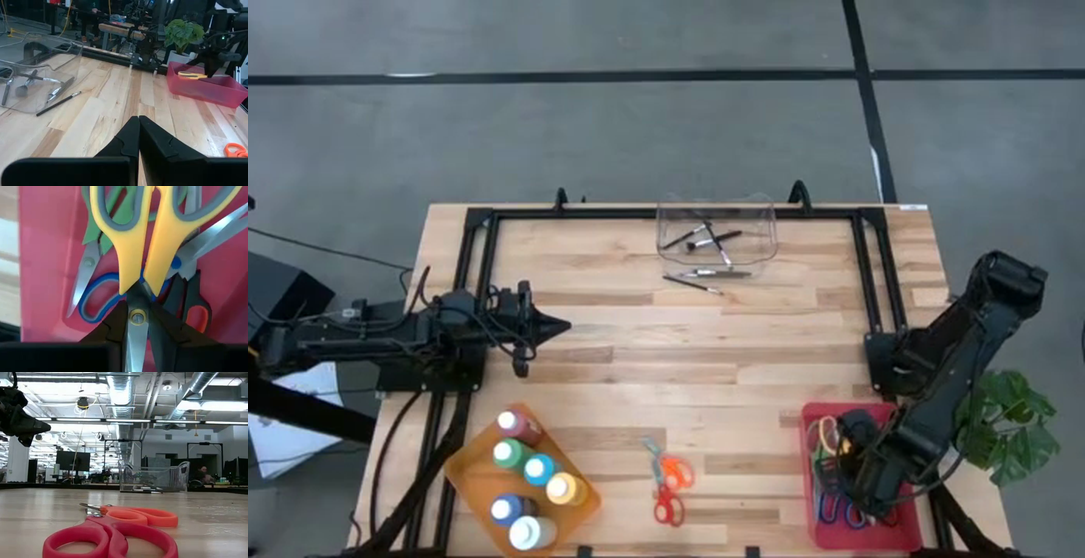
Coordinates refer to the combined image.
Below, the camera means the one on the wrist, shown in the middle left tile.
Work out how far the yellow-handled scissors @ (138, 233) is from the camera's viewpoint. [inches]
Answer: about 3 in
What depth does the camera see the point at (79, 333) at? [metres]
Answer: about 0.22 m
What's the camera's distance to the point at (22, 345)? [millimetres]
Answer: about 36 mm
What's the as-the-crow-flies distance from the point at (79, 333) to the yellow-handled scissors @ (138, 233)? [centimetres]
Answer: about 18 cm
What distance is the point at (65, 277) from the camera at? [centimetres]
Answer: about 19 cm
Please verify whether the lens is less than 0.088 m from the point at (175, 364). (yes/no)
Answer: yes
